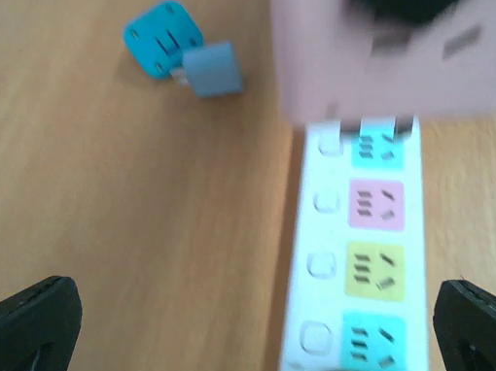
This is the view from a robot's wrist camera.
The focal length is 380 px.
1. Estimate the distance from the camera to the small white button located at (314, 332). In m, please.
0.213
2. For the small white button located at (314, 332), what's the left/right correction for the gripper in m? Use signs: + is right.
+0.032
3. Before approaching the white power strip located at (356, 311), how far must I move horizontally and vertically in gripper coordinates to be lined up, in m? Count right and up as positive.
(+0.056, -0.097)
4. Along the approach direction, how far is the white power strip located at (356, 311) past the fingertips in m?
0.087
